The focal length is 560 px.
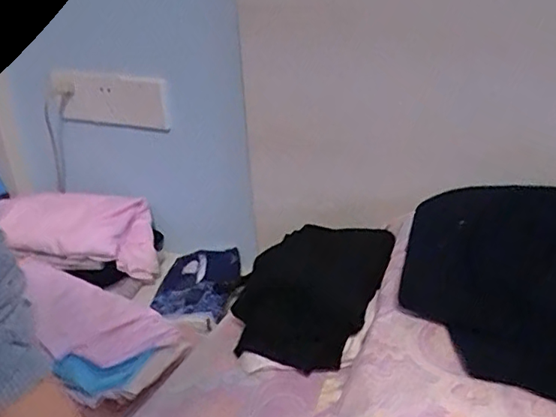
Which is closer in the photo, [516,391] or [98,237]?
[516,391]

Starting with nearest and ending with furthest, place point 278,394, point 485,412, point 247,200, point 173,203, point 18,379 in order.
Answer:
1. point 18,379
2. point 485,412
3. point 278,394
4. point 247,200
5. point 173,203

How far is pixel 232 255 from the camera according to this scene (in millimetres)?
932

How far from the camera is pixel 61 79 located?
0.944 m

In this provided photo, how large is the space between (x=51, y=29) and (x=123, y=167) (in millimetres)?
252

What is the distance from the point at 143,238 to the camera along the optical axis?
3.085 feet

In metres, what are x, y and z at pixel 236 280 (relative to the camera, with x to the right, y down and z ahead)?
(-0.066, 0.117, 0.901)

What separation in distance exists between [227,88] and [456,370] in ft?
1.611

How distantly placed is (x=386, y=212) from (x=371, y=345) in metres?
0.185

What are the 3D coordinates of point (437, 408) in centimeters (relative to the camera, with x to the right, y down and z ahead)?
(13.5, 16.8, 47.1)

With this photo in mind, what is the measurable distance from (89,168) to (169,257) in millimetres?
213

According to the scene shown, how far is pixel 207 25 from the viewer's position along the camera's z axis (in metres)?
0.788

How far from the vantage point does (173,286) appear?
91.5 cm

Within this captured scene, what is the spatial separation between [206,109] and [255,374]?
41.4cm

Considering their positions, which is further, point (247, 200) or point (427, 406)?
point (247, 200)

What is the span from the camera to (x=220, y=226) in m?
0.923

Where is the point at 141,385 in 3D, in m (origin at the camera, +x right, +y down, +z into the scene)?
(-0.164, 0.212, 0.670)

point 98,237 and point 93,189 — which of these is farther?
point 93,189

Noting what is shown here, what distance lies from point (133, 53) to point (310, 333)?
53.2cm

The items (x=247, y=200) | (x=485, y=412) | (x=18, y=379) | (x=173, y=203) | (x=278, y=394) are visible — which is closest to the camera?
(x=18, y=379)

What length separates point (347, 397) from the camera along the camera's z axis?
1.701 ft

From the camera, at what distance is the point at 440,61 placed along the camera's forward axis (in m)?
0.335

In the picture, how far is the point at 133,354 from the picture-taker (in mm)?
713
